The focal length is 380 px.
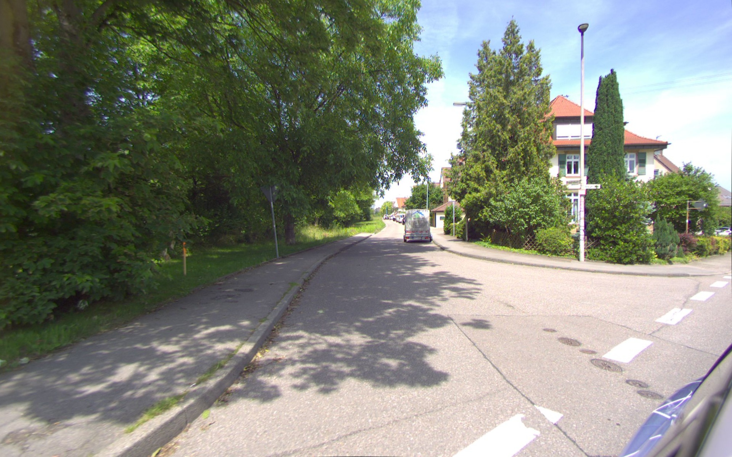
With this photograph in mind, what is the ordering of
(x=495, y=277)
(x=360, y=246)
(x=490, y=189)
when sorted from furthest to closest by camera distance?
(x=360, y=246)
(x=490, y=189)
(x=495, y=277)

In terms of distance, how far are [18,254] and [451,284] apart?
807 cm

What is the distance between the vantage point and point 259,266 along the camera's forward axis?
11741mm

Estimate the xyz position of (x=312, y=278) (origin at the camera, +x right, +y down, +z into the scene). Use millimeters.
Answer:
(-1266, 1364, 9934)

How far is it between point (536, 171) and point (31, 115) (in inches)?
795

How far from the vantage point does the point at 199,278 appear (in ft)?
27.9

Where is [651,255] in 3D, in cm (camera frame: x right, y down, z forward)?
(1088, 112, 1416)

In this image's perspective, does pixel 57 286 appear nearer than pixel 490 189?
Yes

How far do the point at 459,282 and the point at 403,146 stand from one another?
762cm

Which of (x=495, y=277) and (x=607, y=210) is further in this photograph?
(x=607, y=210)

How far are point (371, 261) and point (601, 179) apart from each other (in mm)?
10296

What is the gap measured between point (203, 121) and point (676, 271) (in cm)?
1478

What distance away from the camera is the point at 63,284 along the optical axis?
15.4ft

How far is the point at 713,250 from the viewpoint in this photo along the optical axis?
18484 mm

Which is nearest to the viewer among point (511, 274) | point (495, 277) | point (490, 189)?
point (495, 277)

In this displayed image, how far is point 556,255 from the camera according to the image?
595 inches

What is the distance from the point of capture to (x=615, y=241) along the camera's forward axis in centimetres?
1477

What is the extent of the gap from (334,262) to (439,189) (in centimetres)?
6122

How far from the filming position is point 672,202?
1857cm

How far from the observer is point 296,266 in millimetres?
11631

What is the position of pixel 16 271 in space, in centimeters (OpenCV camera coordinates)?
(-421, 55, 463)

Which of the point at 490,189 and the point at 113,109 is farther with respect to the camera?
the point at 490,189

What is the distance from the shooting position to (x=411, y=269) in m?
11.8
